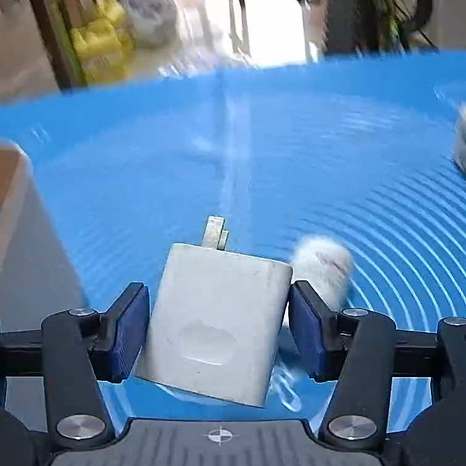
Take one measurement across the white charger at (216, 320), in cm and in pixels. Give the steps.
True span ≈ 4.0 cm
Edges: (198, 393), (233, 252)
Span in the image = √((233 - 198)² + (393 - 252)²) = 145 px
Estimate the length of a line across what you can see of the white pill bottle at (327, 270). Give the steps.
True span ≈ 3.9 cm
Edges: (296, 247), (350, 287)
Span in the image = √((350 - 296)² + (287 - 247)²) = 67 px
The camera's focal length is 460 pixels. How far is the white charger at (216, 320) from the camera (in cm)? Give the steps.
Distance = focal length · true span / span in the image = 460 · 4.0 / 145 = 12.7 cm
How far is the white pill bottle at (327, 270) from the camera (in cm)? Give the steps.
Distance = focal length · true span / span in the image = 460 · 3.9 / 67 = 26.8 cm
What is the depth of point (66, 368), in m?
0.07
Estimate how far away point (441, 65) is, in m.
0.45
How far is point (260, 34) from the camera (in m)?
1.71
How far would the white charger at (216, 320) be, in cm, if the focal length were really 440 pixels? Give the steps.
Distance = focal length · true span / span in the image = 440 · 4.0 / 145 = 12.1 cm
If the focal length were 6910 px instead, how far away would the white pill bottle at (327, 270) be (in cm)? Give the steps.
Distance = focal length · true span / span in the image = 6910 · 3.9 / 67 = 402.2 cm
